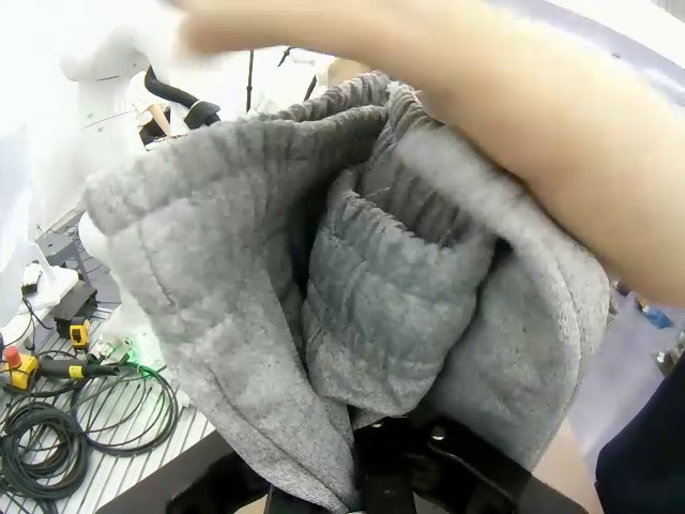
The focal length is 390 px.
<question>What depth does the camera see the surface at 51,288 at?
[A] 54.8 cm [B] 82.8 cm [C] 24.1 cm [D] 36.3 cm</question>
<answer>[B] 82.8 cm</answer>
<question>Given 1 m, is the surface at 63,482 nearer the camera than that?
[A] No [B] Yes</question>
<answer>[B] Yes</answer>
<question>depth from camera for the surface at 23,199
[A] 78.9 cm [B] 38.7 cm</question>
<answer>[A] 78.9 cm</answer>
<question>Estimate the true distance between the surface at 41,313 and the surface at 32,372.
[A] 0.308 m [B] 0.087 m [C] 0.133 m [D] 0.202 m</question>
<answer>[D] 0.202 m</answer>
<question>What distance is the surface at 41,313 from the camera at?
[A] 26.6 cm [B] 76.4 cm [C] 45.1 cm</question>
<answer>[B] 76.4 cm</answer>
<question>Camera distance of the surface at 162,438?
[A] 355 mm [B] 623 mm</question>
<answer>[B] 623 mm</answer>
